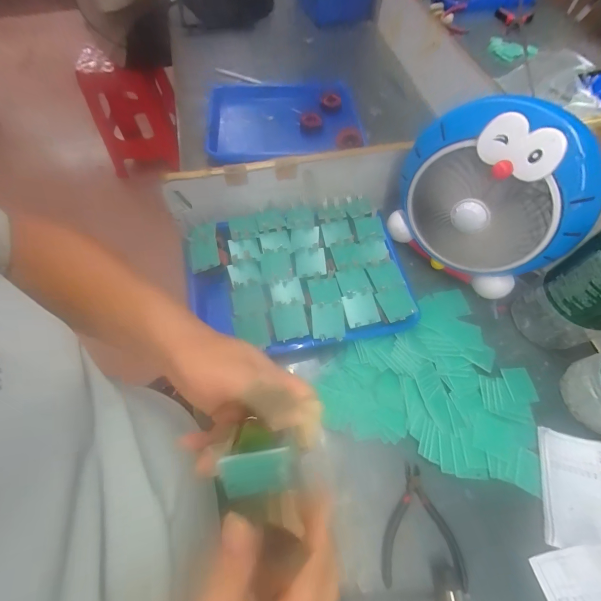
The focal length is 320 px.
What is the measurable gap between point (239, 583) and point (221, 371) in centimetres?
12.7

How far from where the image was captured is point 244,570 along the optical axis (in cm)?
19.2

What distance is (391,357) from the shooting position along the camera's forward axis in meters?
0.442

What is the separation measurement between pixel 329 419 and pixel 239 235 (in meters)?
0.304

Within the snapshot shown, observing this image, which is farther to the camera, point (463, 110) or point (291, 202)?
point (291, 202)

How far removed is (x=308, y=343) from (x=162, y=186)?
12.81 inches

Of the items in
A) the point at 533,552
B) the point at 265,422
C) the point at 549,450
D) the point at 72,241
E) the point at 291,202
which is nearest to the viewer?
the point at 265,422

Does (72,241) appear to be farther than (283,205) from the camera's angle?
No

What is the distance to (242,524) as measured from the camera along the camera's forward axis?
7.81 inches

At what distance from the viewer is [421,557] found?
35.2cm

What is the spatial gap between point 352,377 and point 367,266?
0.172 m

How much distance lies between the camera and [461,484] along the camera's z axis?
0.383 meters

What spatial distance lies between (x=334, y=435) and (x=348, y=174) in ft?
1.318

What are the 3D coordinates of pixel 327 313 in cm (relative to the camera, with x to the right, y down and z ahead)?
(3.8, 1.8, 44.4)

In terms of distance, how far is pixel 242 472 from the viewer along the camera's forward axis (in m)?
0.219

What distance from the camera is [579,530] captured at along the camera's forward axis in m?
0.367

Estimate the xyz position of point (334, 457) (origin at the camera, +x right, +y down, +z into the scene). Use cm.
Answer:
(4.3, 19.9, 40.2)

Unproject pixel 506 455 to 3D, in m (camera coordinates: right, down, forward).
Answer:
(0.257, 0.193, 0.395)

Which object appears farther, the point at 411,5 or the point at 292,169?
the point at 411,5

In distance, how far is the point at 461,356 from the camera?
17.90 inches

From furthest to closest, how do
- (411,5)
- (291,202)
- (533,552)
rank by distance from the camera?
(411,5), (291,202), (533,552)

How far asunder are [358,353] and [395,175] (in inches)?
12.57

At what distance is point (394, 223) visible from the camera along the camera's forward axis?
0.529 meters
